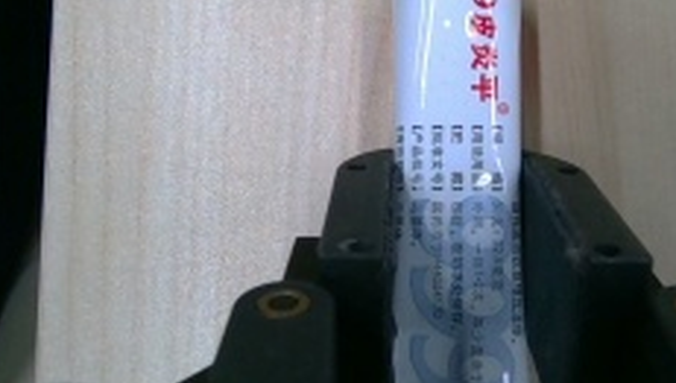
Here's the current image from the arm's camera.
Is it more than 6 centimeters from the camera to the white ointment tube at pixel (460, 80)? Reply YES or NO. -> YES
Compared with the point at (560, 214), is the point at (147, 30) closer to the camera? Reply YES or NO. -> NO
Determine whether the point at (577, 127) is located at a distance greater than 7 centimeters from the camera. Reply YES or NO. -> YES
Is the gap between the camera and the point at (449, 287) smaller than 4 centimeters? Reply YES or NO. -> NO
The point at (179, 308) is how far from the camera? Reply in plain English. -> 12.0 centimeters or so.
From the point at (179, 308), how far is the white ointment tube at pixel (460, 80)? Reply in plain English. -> Just about 6.7 centimeters.
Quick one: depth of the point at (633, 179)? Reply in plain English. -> The point at (633, 179) sits about 11.3 centimeters away.
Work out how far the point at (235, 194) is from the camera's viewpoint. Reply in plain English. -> It's roughly 12.1 centimeters from the lens.
